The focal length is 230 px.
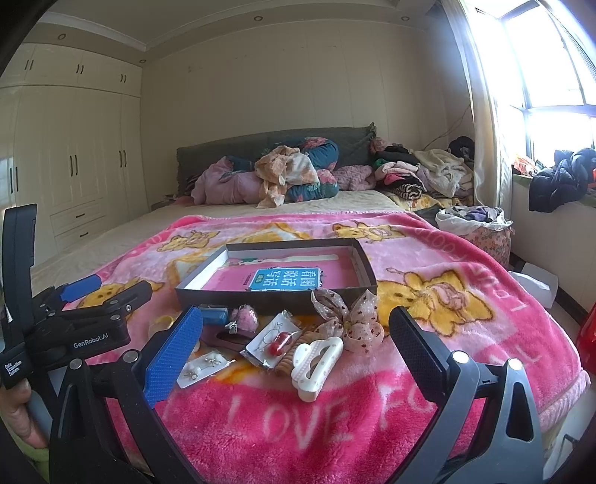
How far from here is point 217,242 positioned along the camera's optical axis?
66.5 centimetres

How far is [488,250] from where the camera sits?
0.986 metres

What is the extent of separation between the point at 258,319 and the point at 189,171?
7.927 ft

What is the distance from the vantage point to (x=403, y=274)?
38.7 cm

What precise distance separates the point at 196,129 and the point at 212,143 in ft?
1.278

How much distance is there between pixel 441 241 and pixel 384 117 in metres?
2.169

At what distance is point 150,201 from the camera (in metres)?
2.636

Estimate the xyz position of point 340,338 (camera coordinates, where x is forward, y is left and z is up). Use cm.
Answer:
(24.0, -5.0, -10.6)

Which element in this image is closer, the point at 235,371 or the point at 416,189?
the point at 235,371

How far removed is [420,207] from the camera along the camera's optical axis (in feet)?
4.931

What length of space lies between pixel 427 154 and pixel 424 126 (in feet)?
2.242

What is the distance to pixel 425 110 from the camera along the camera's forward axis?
1.944 m

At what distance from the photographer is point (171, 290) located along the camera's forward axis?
0.388 m

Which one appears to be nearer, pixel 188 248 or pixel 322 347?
pixel 322 347

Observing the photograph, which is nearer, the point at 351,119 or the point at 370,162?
the point at 370,162

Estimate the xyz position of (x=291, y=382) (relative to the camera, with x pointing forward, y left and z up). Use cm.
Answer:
(20.7, 0.5, -14.3)

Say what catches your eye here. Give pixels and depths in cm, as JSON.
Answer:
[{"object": "dotted bow", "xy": [350, 317], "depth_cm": 25.9}, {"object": "pink book", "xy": [282, 277], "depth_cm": 41.0}, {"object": "open dark box", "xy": [268, 298], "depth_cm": 29.9}, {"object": "red charm", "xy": [276, 343], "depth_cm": 23.9}]

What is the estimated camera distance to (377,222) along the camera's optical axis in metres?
0.750
